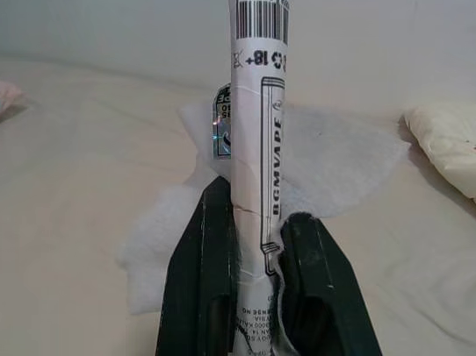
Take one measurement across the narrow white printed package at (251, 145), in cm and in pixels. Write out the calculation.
Real span ≈ 1.1 cm
Edge pixels: (232, 145), (281, 145)
Span in pixels = 281 - 232 = 49 px
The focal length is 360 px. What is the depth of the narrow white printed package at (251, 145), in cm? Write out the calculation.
Depth = focal length * real span / span in pixels = 360 * 1.1 / 49 = 8.1 cm
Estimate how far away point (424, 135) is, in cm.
72.6
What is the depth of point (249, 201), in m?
0.078
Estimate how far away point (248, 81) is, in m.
0.076
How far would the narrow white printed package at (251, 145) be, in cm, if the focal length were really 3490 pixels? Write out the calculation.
Depth = focal length * real span / span in pixels = 3490 * 1.1 / 49 = 78.3 cm
